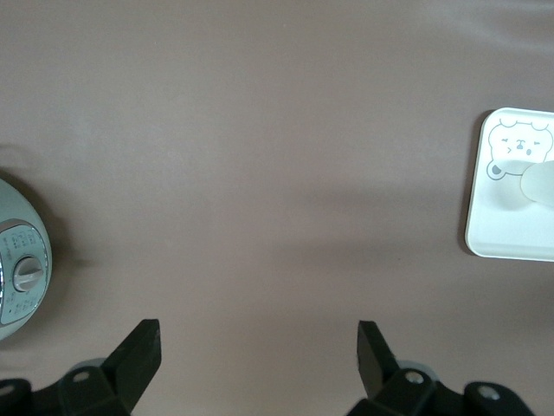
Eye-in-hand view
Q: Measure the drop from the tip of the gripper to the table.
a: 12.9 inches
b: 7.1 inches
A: a
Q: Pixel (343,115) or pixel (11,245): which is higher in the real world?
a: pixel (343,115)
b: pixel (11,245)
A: b
